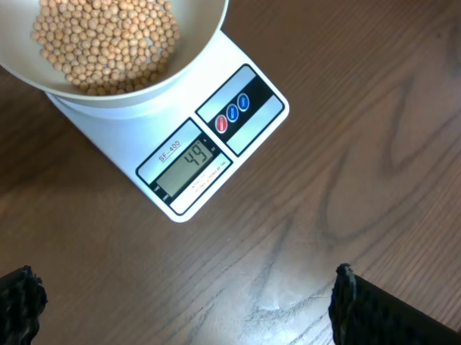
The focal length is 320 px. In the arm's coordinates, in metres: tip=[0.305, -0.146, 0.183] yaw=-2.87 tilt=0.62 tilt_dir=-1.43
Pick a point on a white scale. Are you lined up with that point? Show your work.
White scale: pixel (180, 149)
Going straight down, the gripper lands at: (167, 250)
Error right in the image ≈ 0.008 m
Error up in the image ≈ 0.086 m
Image right, in the arm's axes = (cos(yaw), sin(yaw)) = (cos(-2.87), sin(-2.87)) = (-0.963, -0.268)
Image up, in the arm's axes = (-sin(yaw), cos(yaw)) = (0.268, -0.963)
Move = error right · image right + error up · image up = 0.008 · (-0.963, -0.268) + 0.086 · (0.268, -0.963) = (0.015, -0.085) m
Goal = tip + move = (0.305, -0.146) + (0.015, -0.085) = (0.320, -0.231) m
Length of the move = √(0.015² + (-0.085)²) = 0.086 m
Lined up (within 0.02 m)? 0.086 ≥ 0.02, so no
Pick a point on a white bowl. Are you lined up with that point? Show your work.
White bowl: pixel (0, 19)
Going straight down, the gripper lands at: (167, 250)
Error right in the image ≈ -0.121 m
Error up in the image ≈ 0.159 m
Image right, in the arm's axes = (cos(yaw), sin(yaw)) = (cos(-2.87), sin(-2.87)) = (-0.963, -0.268)
Image up, in the arm's axes = (-sin(yaw), cos(yaw)) = (0.268, -0.963)
Move = error right · image right + error up · image up = -0.121 · (-0.963, -0.268) + 0.159 · (0.268, -0.963) = (0.159, -0.121) m
Goal = tip + move = (0.305, -0.146) + (0.159, -0.121) = (0.464, -0.267) m
Length of the move = √(0.159² + (-0.121)²) = 0.200 m
Lined up (within 0.02 m)? 0.200 ≥ 0.02, so no
